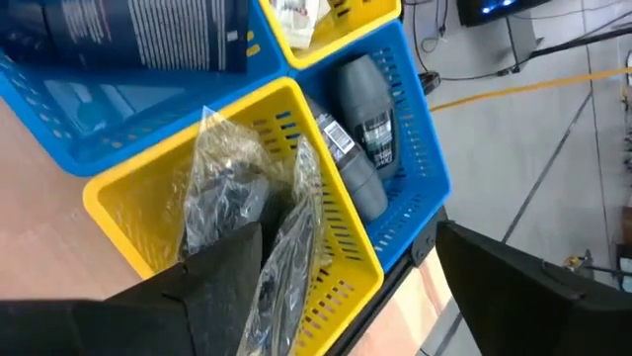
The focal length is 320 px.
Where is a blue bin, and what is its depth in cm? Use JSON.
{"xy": [95, 114], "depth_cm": 16.3}
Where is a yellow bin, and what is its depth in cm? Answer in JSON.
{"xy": [134, 194], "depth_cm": 17.0}
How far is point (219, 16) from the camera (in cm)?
15.5
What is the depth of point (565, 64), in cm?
304.0
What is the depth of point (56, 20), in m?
0.129
